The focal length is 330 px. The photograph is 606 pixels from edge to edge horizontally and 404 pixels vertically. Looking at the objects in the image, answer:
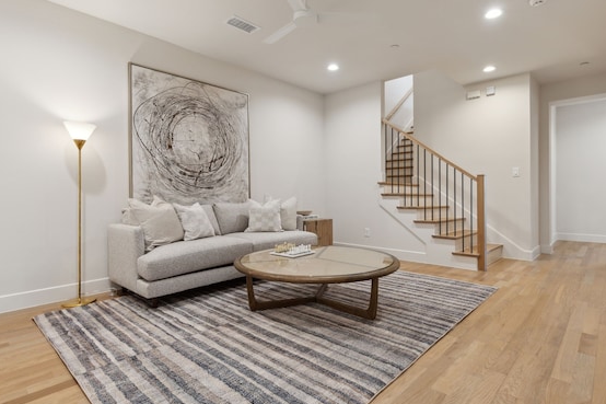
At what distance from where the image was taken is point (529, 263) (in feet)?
15.2

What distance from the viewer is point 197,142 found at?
393 centimetres

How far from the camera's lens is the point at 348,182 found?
220 inches

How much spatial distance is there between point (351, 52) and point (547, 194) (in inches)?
152

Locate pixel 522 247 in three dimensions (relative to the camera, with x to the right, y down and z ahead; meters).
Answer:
(3.14, 0.65, 4.85)

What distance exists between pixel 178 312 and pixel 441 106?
502 centimetres

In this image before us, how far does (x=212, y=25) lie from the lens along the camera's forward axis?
3283 mm

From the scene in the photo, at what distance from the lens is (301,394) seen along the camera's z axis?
160 cm

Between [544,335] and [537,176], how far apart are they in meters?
3.68

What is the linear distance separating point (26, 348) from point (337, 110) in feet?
16.4

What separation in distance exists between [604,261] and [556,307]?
8.96ft

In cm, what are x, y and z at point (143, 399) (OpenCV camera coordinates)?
(-74, 92, 157)

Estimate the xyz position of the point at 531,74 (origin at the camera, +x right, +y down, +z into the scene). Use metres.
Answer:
(3.23, -1.81, 4.70)

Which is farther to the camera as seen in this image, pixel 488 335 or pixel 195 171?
pixel 195 171

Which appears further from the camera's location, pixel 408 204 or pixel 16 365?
pixel 408 204

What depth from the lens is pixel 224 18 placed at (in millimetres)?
3132

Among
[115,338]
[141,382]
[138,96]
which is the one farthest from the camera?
[138,96]

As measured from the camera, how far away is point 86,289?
10.4 ft

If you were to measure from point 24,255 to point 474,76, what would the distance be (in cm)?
576

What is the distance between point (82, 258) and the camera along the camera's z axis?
312 centimetres

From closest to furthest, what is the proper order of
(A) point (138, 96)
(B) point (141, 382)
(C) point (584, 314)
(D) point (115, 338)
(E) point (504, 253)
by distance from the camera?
(B) point (141, 382) → (D) point (115, 338) → (C) point (584, 314) → (A) point (138, 96) → (E) point (504, 253)

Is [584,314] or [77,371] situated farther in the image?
[584,314]

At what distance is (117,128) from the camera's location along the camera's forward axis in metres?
3.32
